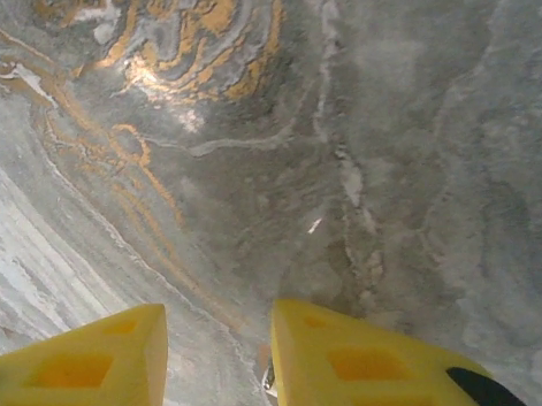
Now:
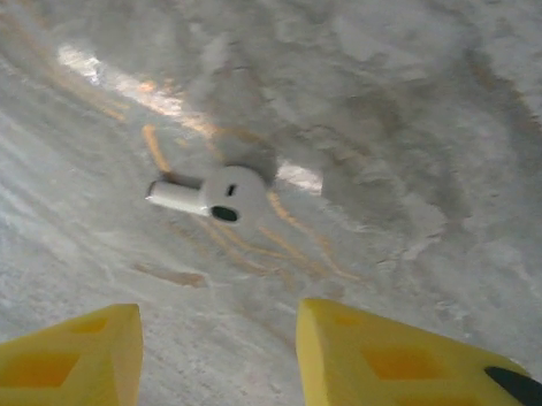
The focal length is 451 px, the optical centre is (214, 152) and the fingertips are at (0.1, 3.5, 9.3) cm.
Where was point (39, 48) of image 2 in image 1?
[165, 240]
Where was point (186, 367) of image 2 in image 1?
out of view
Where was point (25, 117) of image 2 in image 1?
[120, 285]
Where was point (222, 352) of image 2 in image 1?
out of view
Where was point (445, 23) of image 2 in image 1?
out of view
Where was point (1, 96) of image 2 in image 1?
[100, 258]
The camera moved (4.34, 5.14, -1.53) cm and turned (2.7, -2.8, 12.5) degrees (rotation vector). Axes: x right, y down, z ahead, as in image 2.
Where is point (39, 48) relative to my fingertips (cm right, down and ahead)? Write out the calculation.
Match in image 1: (165, 240)
Lens distortion: small
Corrected for the turn = (165, 240) rotated by (-2.7, 2.8, -12.5) degrees = (209, 268)
Parallax in y = 268 − 48 = 220 px
Pixels from centre = 268 − 152 = 116 px
Depth = (focal length × move down − pixels from centre × move ahead) ÷ parallax = (451 × 5.14 − 116 × (-1.53)) ÷ 220 = (2318.14 − (-177.48)) ÷ 220 = 2495.62 ÷ 220 = 11.3 cm
Right of the camera = (x − centre x) × depth ÷ focal length = (39 − 214) × 11.3 ÷ 451 = -4.4 cm
Down from the camera = (y − centre y) × depth ÷ focal length = (48 − 152) × 11.3 ÷ 451 = -2.6 cm
Offset = (right, down, depth) − fingertips = (-4.4, -2.6, 11.3) − (0.1, 3.5, 9.3) = (-4.5, -6.1, 2.0) cm
Between the fingers? no
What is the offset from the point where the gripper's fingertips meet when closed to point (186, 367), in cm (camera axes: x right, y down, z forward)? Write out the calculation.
Match in image 1: out of view, so can't triangulate
Depth by eye ≈ 15.7 cm
Right of the camera = (x − centre x) × depth ÷ focal length = (186 − 214) × 15.7 ÷ 451 = -1.0 cm
Down from the camera = (y − centre y) × depth ÷ focal length = (367 − 152) × 15.7 ÷ 451 = 7.5 cm
Offset = (right, down, depth) − fingertips = (-1.0, 7.5, 15.7) − (0.1, 3.5, 9.3) = (-1.1, 4.0, 6.4) cm
Between the fingers? no
